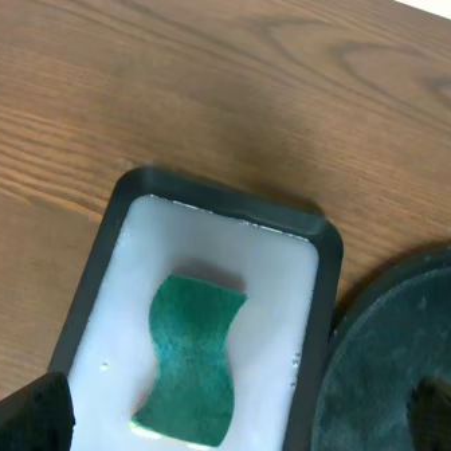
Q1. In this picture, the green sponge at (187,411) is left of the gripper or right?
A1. Left.

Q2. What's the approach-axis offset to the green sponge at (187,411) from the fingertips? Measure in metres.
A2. ~0.151 metres.

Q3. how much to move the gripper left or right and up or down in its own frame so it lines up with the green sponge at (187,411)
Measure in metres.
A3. Left: 0.038 metres and down: 0.169 metres.

